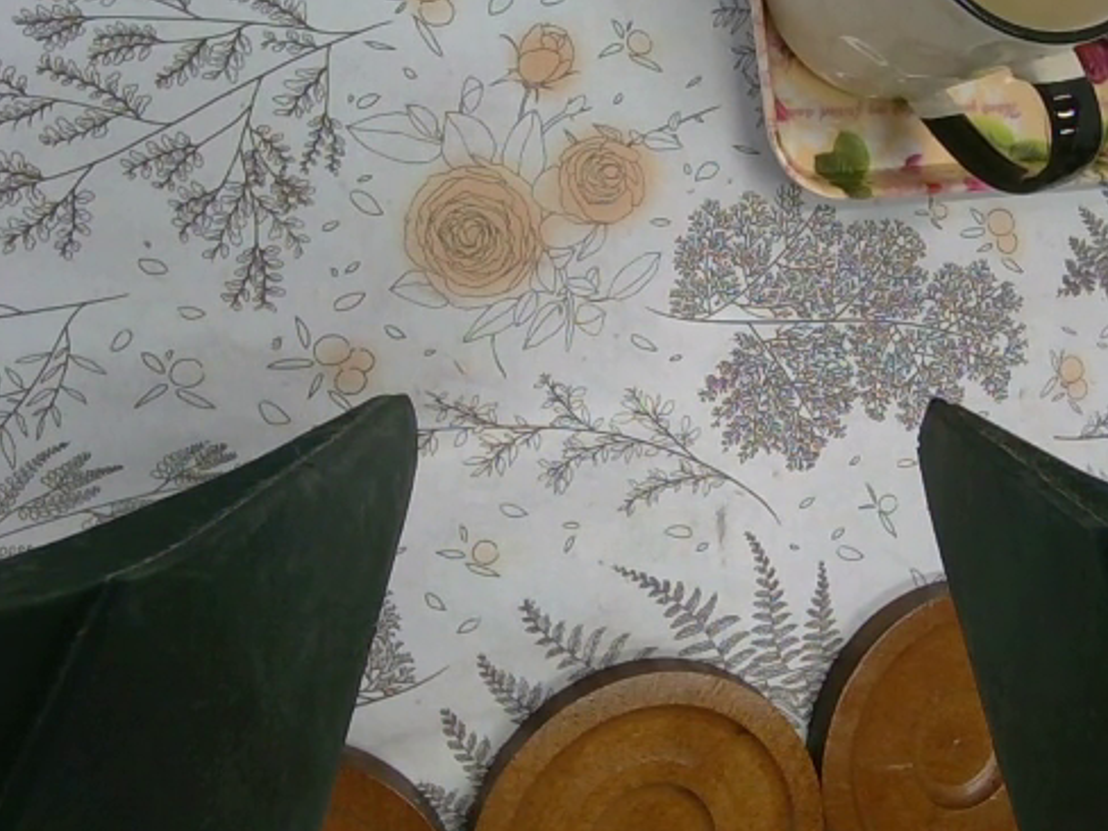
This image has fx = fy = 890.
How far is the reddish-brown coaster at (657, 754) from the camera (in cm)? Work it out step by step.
Physical span ≈ 9.5 cm
Edges: (498, 756), (807, 756)
Apparent span = 807 − 498 = 309 px
Depth = focal length × physical span ÷ apparent span = 890 × 9.5 ÷ 309 = 27.4 cm
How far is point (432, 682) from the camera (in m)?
0.25
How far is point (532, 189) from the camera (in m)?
0.26
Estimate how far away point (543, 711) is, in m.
0.26
